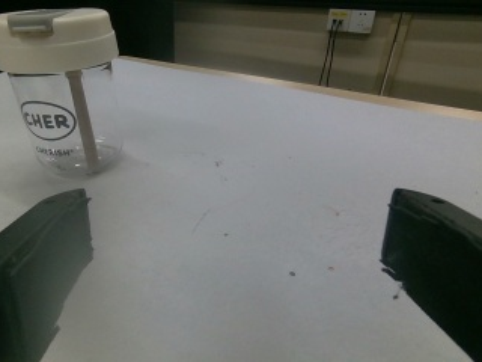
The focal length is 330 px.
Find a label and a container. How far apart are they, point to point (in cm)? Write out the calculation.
Label: pixel (48, 119), depth ≈ 22.7 cm
Container: pixel (53, 46), depth ≈ 20.0 cm
Offset in the image plane ≈ 4.3 cm
Depth offset = 22.7 − 20.0 = 2.7 cm
Total distance = √(offset in the image plane² + depth offset²) = √(4.3² + 2.7²) = 5.1 cm
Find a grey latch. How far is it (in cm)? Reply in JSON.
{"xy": [30, 21], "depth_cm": 19.2}
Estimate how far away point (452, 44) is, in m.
1.198
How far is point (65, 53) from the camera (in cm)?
20.4
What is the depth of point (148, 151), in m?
0.295
